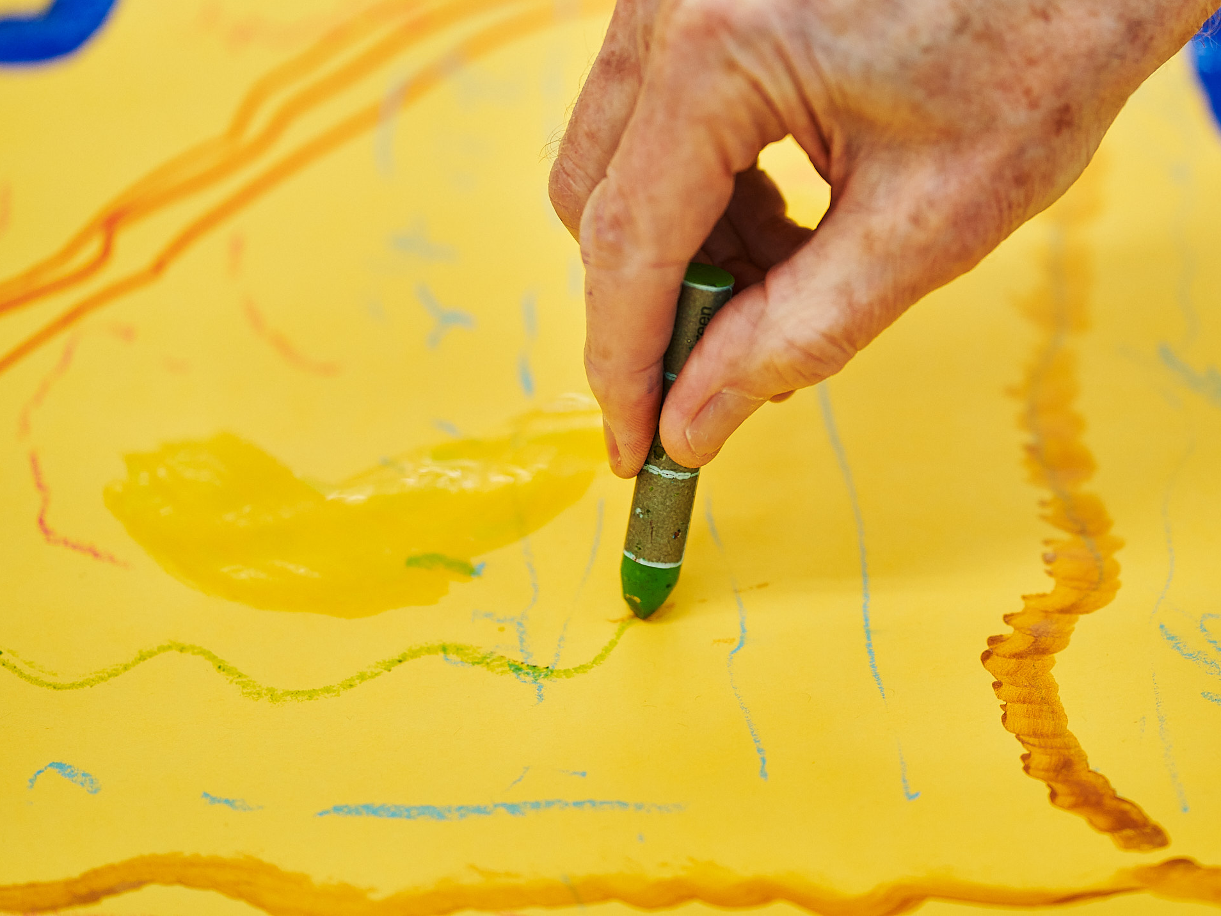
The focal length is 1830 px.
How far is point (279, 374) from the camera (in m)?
0.392
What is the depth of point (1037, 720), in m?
0.330
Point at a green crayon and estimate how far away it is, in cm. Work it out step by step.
Location: (665, 472)
Endpoints: (640, 615), (704, 264)
Span in the image = sqrt((704 - 640)**2 + (615 - 264)**2) = 357 px
True span ~ 6.6 cm
Distance = focal length * true span / span in the image = 1830 * 6.6 / 357 = 33.8 cm
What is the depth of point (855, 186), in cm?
31.3
